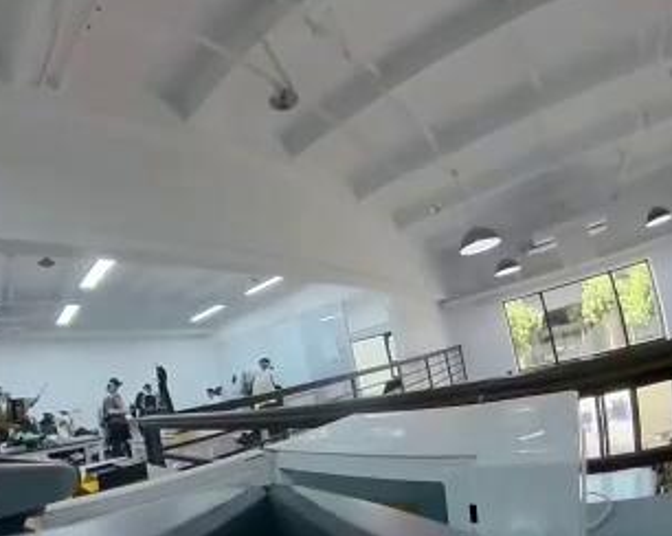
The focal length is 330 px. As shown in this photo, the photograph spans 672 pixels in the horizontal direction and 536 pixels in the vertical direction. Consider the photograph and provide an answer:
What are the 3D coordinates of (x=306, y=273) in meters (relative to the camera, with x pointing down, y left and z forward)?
(0.061, 0.348, 3.952)

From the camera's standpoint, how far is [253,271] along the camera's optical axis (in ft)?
11.042

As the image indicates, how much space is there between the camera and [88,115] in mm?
2163

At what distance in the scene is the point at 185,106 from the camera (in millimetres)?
2880

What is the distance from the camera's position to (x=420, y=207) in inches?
227.38

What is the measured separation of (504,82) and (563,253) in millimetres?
3287

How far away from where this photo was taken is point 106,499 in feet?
0.943

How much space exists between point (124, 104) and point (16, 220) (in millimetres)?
1494

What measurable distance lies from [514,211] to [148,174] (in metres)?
5.725

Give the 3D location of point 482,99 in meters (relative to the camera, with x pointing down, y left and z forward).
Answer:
(-2.101, -1.845, 3.977)

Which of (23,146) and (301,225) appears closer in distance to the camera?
(23,146)

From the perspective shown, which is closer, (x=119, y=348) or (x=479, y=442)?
(x=479, y=442)

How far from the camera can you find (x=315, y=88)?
132.66 inches

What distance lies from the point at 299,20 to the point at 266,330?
4.510m

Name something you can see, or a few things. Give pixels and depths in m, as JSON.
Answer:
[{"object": "microwave", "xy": [464, 455], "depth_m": 0.321}]

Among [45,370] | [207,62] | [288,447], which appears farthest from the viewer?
[45,370]

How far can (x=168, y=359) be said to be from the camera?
513.3 cm

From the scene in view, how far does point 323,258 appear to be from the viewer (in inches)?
161.61
